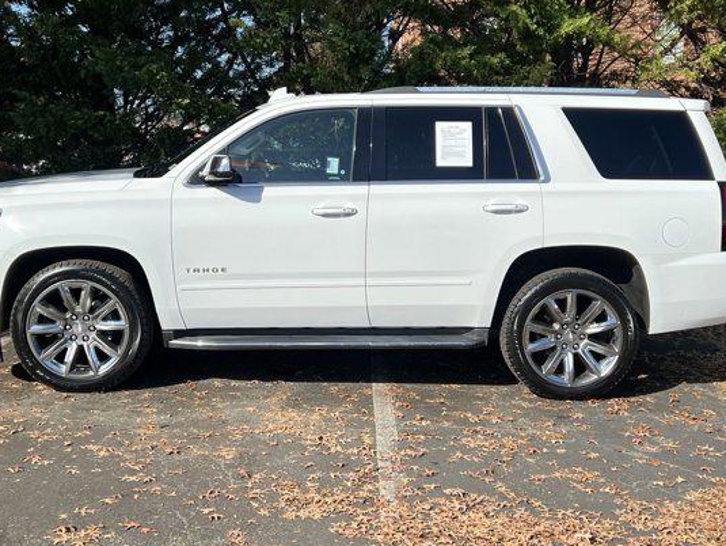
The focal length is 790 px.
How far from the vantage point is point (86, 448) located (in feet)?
14.2

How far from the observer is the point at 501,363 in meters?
6.21

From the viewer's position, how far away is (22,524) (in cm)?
348

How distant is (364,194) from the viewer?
509cm

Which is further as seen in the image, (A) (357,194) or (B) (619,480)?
(A) (357,194)

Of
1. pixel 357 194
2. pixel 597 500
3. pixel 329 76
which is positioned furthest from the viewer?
pixel 329 76

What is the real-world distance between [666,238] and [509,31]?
499cm

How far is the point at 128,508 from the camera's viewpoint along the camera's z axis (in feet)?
12.0

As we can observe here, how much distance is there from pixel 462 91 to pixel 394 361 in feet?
6.91

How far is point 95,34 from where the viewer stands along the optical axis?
31.5 feet

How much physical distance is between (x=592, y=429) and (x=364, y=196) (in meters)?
1.99

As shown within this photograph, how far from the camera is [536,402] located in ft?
17.3

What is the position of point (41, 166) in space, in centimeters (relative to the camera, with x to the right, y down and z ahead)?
(-395, -131, 961)

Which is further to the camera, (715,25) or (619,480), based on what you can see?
(715,25)

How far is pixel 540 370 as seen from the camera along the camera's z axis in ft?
17.3

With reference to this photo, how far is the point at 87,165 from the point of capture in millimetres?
9492

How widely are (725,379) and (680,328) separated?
36.7 inches

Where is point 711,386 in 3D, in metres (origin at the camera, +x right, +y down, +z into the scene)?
(2.49, 0.81, 5.76)

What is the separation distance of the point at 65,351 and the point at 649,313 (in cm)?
387

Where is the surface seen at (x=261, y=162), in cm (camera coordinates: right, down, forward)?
(-67, -73, 518)

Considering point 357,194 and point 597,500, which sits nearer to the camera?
point 597,500

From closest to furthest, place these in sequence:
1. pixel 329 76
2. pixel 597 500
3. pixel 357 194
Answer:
pixel 597 500 → pixel 357 194 → pixel 329 76

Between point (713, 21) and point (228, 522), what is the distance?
852cm
